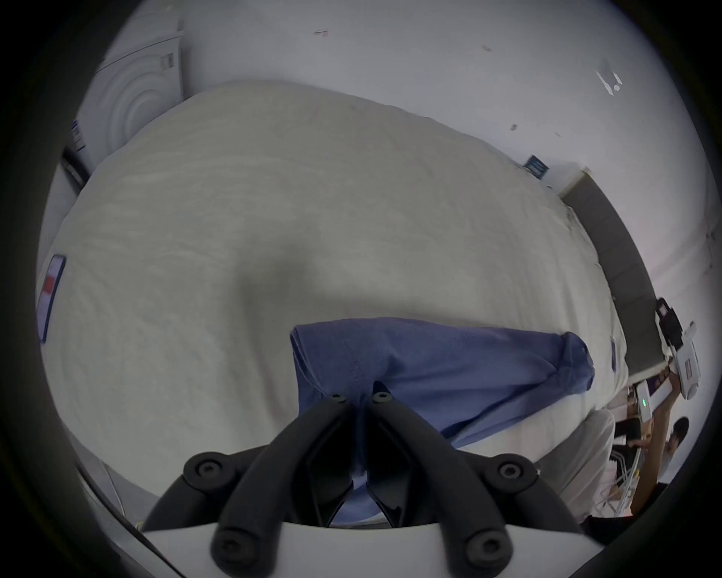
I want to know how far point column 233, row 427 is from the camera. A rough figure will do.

Around 0.15 meters.

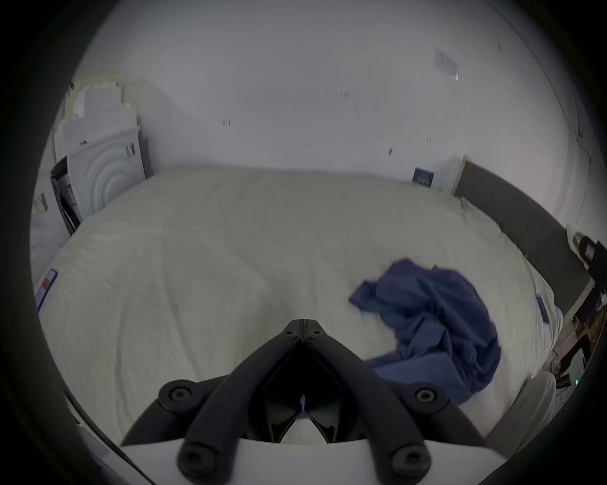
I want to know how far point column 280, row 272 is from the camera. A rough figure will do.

Around 0.32 meters.

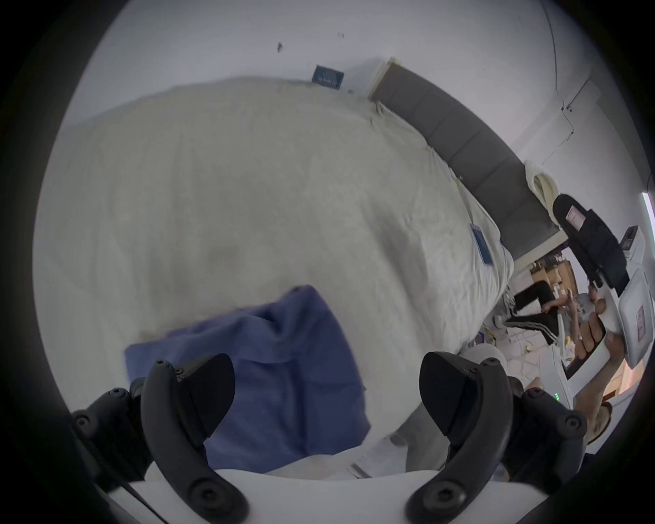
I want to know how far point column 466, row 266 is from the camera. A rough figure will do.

Around 0.43 meters.

